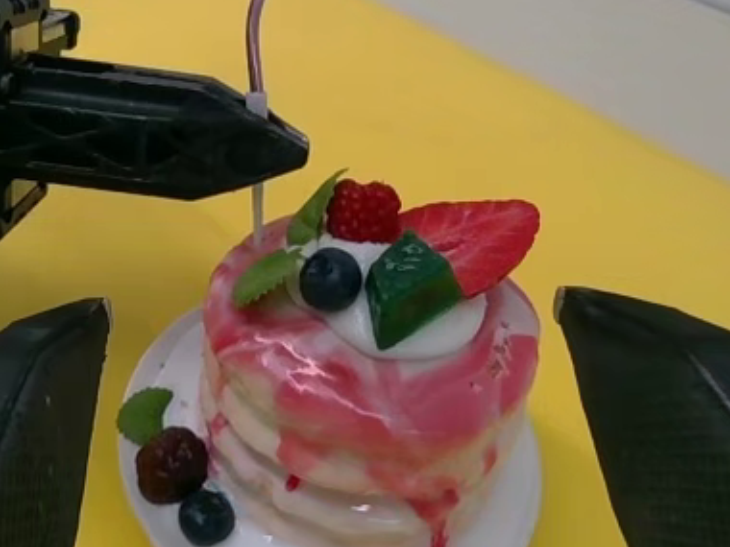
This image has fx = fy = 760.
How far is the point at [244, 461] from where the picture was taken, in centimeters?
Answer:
Approximately 18.9 centimeters.
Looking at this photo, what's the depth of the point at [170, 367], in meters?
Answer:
Approximately 0.225 meters.
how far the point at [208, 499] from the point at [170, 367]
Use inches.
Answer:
Approximately 1.9 inches.
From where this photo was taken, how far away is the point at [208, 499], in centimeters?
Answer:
Approximately 19.3 centimeters.
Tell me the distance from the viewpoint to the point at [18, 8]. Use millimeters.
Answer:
Approximately 165 millimeters.
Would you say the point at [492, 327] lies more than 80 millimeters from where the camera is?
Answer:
Yes.
